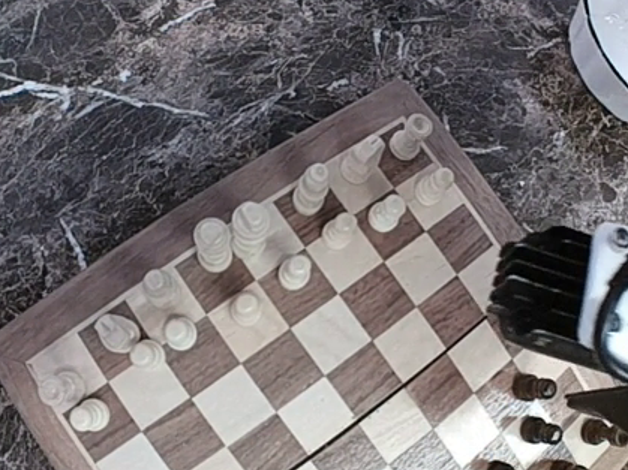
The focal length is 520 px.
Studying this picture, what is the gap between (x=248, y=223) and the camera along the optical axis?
0.696 feet

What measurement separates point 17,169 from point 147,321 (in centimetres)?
13.3

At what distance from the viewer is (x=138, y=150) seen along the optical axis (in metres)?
0.293

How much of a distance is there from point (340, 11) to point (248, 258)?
195mm

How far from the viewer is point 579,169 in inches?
13.41

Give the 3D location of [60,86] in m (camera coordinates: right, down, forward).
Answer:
(-0.162, -0.098, 0.295)

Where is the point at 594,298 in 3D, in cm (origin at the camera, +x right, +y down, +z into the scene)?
(7.5, 1.6, 12.3)

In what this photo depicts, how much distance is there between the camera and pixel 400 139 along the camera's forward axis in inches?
10.97

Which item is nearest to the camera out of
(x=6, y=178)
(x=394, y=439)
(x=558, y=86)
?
(x=394, y=439)

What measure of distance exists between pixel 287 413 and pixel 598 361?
0.537 feet

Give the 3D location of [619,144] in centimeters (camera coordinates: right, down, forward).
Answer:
(24.1, -7.5, 35.5)

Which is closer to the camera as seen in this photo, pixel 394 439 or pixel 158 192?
pixel 394 439

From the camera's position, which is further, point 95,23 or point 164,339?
point 95,23

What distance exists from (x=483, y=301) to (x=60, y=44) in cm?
31.3

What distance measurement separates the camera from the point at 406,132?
0.895 feet

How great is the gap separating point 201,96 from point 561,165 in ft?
0.822

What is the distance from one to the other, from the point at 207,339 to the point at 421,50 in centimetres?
24.2

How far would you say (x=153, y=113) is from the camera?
0.300 m

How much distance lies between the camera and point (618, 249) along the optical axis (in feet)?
0.413

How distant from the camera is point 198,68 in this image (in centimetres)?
31.2

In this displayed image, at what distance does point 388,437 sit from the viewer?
24.9 centimetres

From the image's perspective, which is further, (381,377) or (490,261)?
(490,261)

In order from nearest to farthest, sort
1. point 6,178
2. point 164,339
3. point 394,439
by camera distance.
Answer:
point 164,339 < point 394,439 < point 6,178
